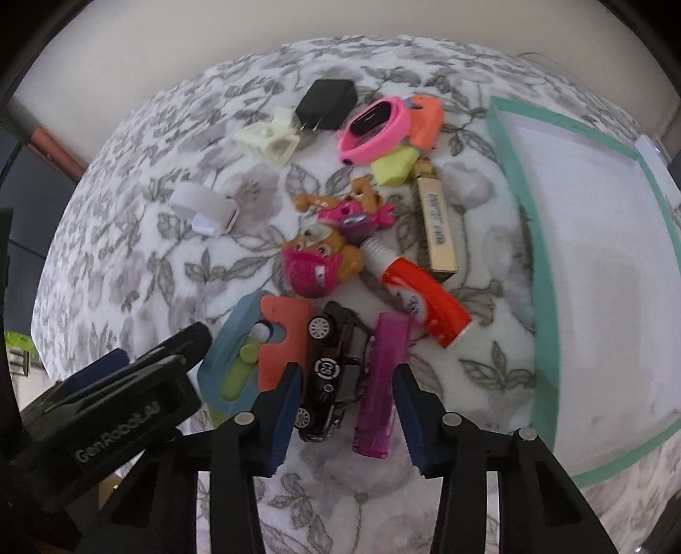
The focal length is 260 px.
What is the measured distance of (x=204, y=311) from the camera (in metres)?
0.172

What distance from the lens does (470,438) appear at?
64 millimetres

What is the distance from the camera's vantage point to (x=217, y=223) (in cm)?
16.7

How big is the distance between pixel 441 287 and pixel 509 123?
19.1cm

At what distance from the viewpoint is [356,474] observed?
0.128 m

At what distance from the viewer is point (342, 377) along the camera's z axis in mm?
116

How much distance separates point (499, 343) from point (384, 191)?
0.413 ft

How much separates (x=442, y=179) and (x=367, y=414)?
0.164 meters

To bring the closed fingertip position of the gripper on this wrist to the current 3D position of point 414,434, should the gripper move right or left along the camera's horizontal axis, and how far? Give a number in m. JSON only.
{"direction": "right", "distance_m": 0.022}

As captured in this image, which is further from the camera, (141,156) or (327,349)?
(141,156)

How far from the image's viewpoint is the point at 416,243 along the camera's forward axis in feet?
0.518

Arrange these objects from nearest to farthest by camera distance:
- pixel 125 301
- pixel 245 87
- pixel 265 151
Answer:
pixel 265 151, pixel 125 301, pixel 245 87

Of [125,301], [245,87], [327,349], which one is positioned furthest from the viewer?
[245,87]

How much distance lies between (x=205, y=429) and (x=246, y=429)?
11.6 centimetres

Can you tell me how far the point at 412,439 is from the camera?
0.078 metres

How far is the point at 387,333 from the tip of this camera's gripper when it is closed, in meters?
0.030

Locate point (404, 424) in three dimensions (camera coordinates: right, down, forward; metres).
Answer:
(0.022, 0.046, 0.089)

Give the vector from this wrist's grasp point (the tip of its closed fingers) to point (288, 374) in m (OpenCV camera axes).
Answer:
(-0.024, -0.007, -0.028)

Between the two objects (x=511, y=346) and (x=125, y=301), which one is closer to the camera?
(x=511, y=346)

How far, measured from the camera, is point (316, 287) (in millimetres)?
134

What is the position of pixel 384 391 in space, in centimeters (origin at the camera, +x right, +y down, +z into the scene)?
(2.0, 4.7, 12.9)

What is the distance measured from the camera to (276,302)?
0.135 meters

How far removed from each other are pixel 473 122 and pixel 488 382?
0.712 feet

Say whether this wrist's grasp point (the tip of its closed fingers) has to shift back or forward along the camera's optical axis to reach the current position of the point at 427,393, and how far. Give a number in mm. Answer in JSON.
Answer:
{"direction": "back", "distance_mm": 40}

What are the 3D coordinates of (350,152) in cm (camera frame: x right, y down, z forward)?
(0.4, -10.4, 16.4)

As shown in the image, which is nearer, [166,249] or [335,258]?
[335,258]

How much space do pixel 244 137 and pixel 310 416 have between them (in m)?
0.212
